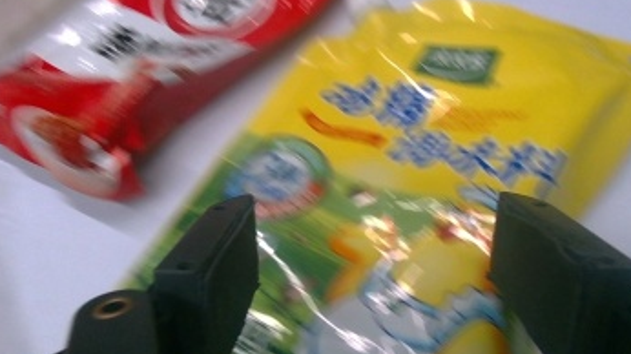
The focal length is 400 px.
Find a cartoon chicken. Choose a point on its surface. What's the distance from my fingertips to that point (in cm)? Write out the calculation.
Where the fingertips would meet: pixel (373, 214), depth ≈ 11.2 cm
Cartoon chicken: pixel (409, 351), depth ≈ 10.4 cm
Ahead = object depth − fingertip depth = 10.4 − 11.2 = -0.8 cm
Right of the fingertips ≈ 0.9 cm
Down from the fingertips ≈ 3.6 cm
Distance = √(ahead² + right² + down²) = √((-0.8)² + 0.9² + 3.6²) = 3.8 cm
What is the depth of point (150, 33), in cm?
25.9
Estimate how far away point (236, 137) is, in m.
0.174
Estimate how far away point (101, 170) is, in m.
0.162
